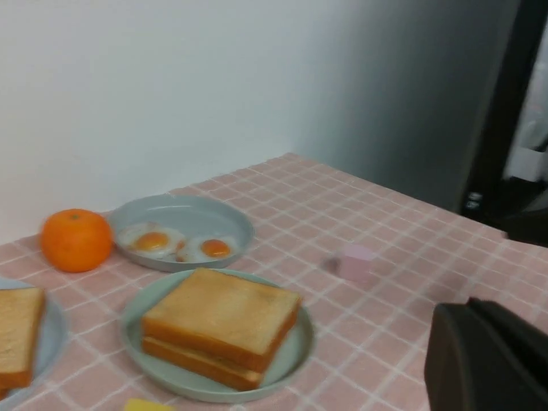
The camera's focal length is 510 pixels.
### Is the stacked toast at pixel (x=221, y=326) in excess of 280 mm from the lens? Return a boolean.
true

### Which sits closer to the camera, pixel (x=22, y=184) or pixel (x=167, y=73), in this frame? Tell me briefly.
Of pixel (x=22, y=184) and pixel (x=167, y=73), the camera is closer to pixel (x=22, y=184).

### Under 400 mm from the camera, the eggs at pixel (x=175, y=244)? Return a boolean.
false

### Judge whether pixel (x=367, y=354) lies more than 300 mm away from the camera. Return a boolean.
true

